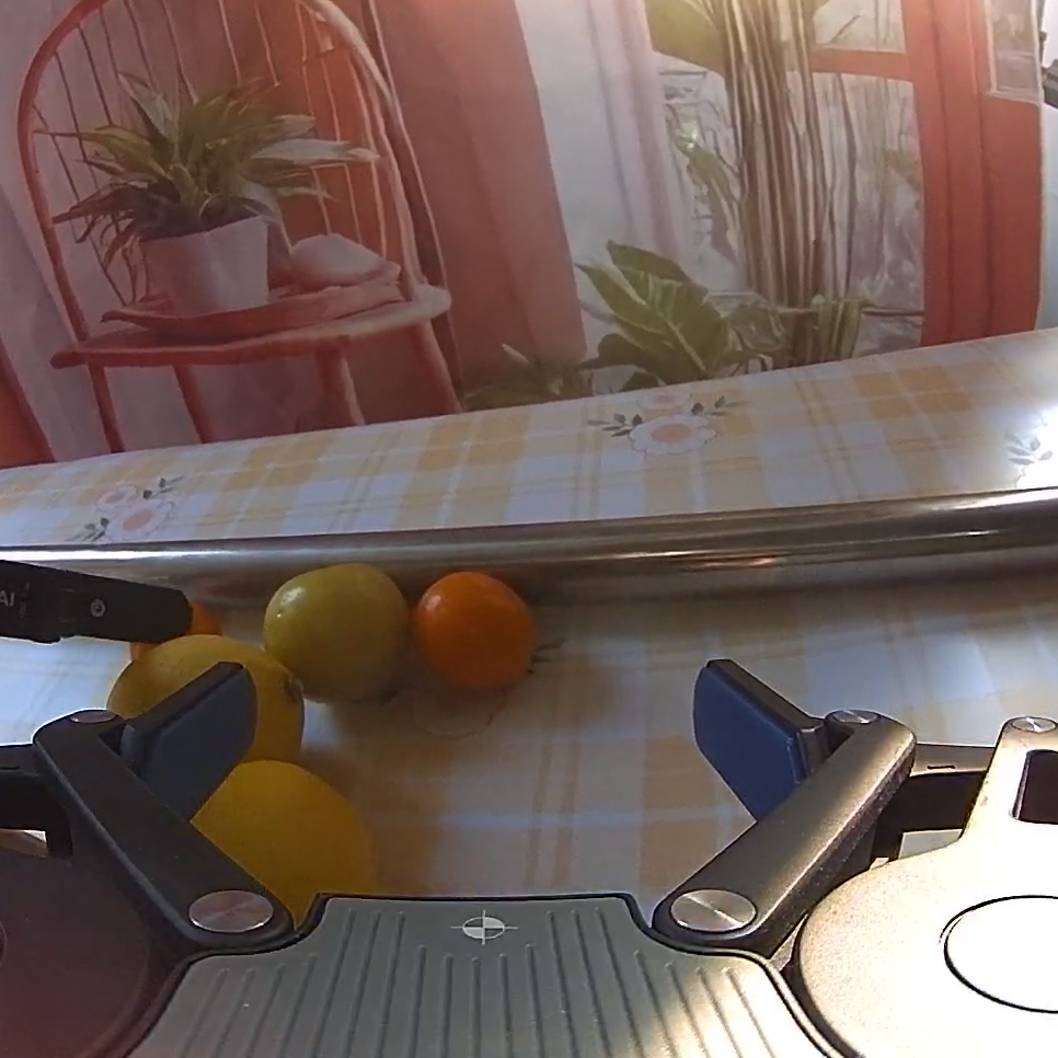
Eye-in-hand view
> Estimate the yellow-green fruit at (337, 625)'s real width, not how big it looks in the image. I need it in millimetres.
45 millimetres, roughly.
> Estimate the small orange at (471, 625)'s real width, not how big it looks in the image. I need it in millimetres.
38 millimetres, roughly.
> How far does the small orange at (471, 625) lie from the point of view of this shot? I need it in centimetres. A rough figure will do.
Looks like 24 centimetres.
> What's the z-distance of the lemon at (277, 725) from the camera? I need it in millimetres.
Approximately 211 millimetres.
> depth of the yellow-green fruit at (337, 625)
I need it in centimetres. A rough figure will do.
The camera is 24 centimetres from the yellow-green fruit at (337, 625).
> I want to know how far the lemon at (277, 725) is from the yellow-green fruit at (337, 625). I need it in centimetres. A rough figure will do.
4 centimetres or so.
